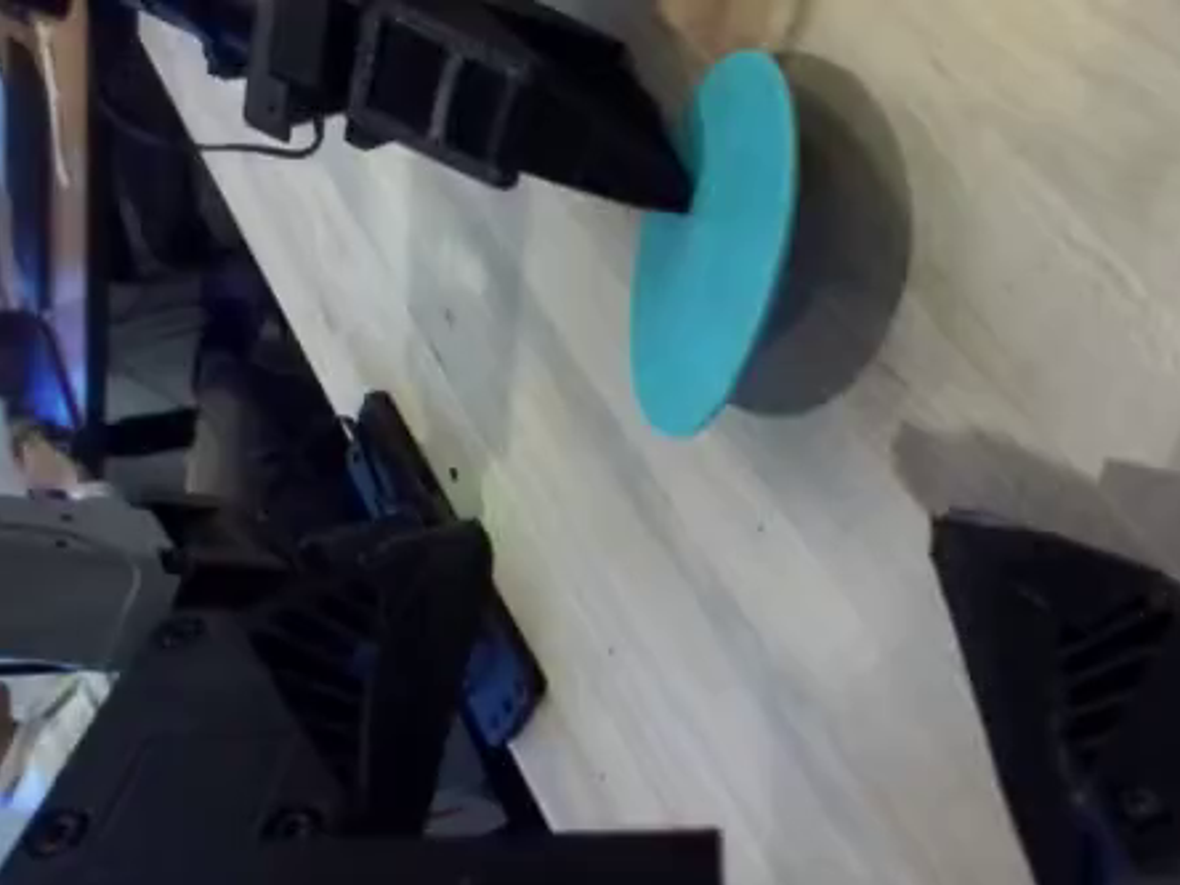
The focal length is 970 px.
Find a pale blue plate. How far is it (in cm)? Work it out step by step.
Position in the image: (713, 251)
Edges: (672, 434), (757, 50)
Span in the image = sqrt((757 - 672)^2 + (434 - 50)^2) = 393 px
Real span: about 11.4 cm
Distance = focal length * real span / span in the image = 970 * 11.4 / 393 = 28.1 cm
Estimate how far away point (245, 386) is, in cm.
161.2
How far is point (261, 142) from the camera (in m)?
0.61
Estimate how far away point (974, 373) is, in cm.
26.2
